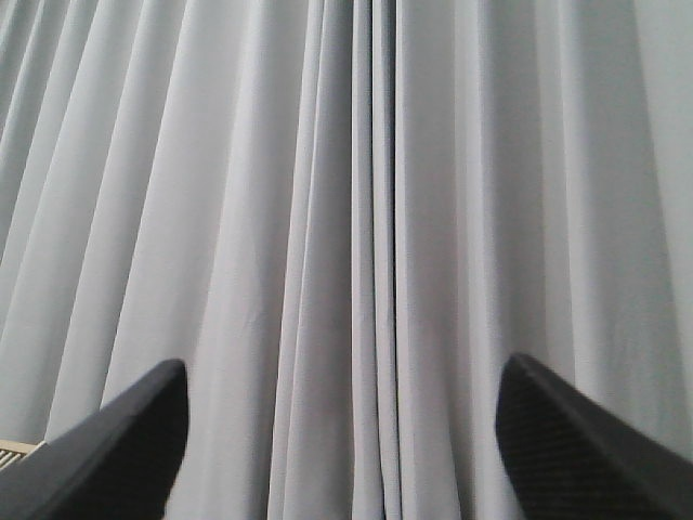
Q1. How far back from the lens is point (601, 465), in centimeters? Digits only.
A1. 7.5

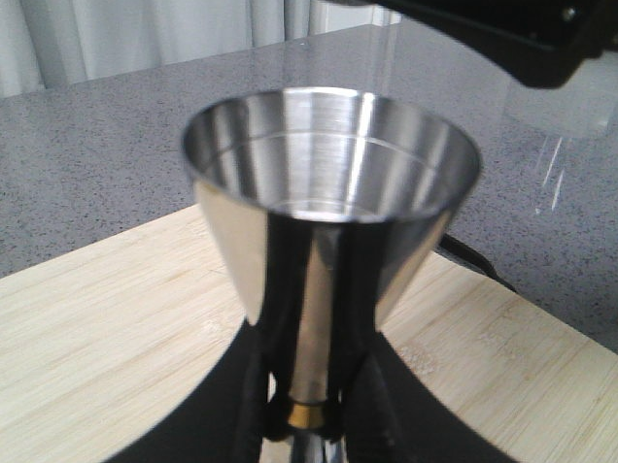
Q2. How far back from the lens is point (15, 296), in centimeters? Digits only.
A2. 26.4

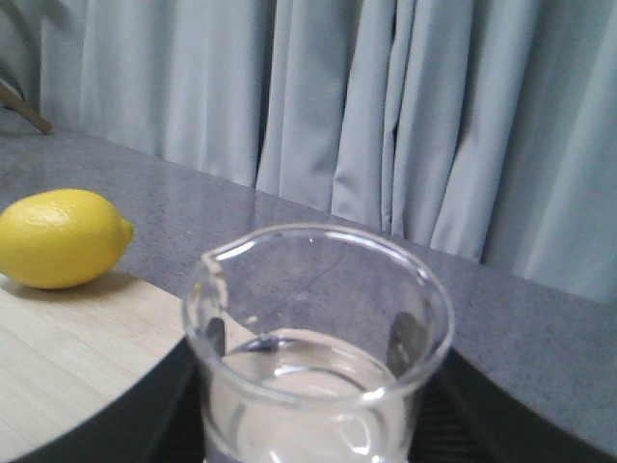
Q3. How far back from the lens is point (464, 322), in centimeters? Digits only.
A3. 41.1

